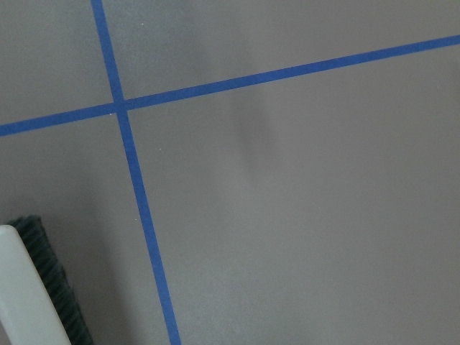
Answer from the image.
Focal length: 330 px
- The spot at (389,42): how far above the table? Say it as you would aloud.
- zero millimetres
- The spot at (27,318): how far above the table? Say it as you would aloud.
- fifty-five millimetres
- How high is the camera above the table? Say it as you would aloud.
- three hundred twenty-six millimetres
